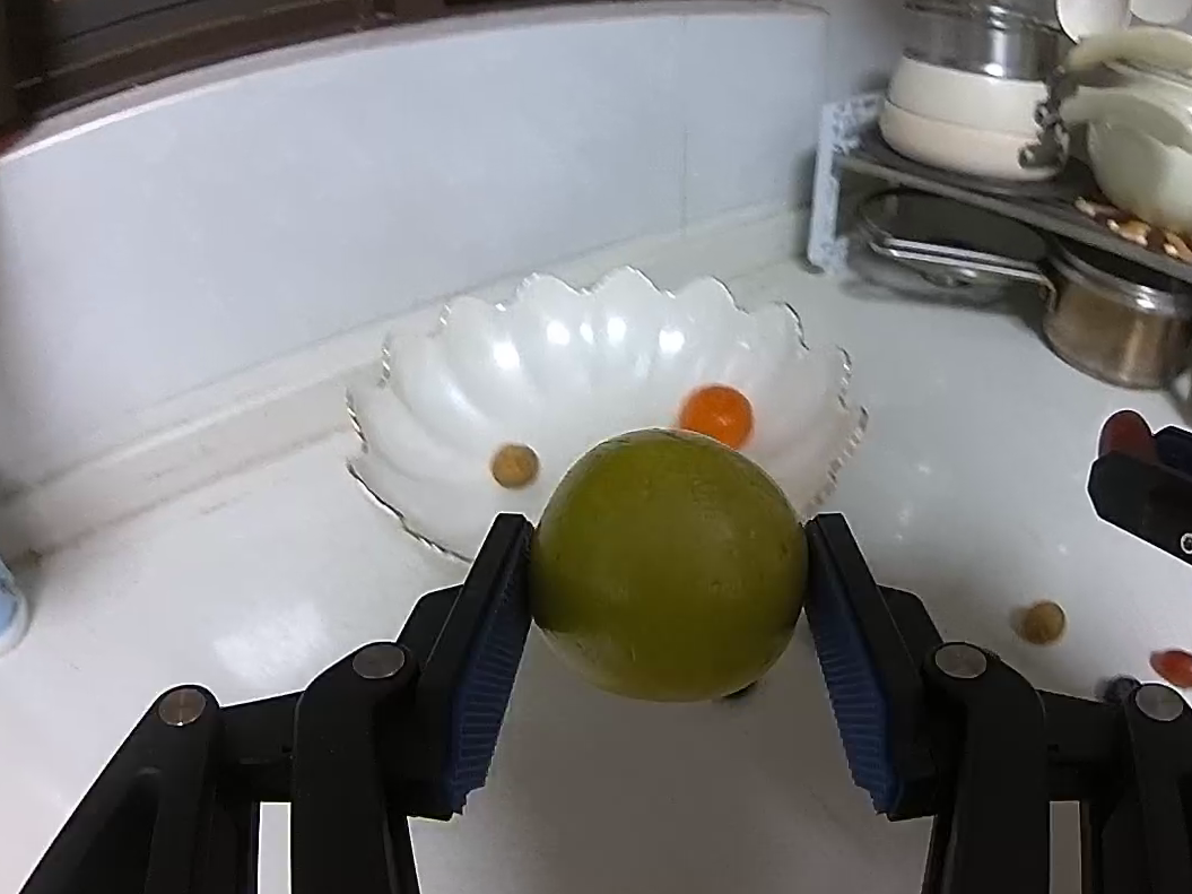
- Would someone who claims the tan fruit located at 1040,619 lies right of the image centre be mistaken? Answer in JSON.
- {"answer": "no"}
- If this photo were flipped top-to-bottom, which side of the tan fruit located at 1040,619 would the large green round fruit located at 663,562 be on: right or left? Answer in JSON.
- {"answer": "left"}
